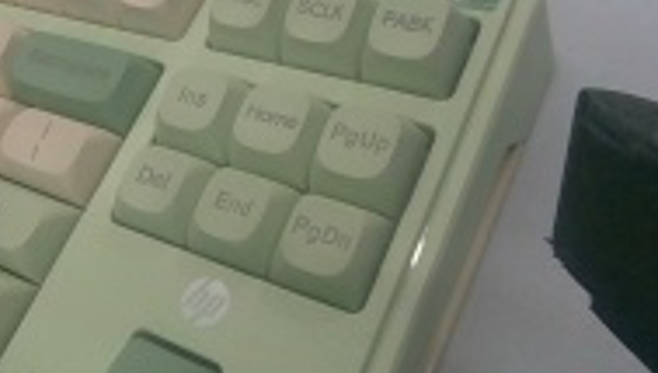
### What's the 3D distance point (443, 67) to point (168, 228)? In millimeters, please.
about 63 millimeters

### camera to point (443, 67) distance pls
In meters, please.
about 0.151 meters

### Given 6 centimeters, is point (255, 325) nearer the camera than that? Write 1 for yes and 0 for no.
0

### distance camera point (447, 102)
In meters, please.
about 0.153 meters

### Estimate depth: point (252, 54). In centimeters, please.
about 16.6 centimeters

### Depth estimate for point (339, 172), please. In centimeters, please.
about 14.2 centimeters

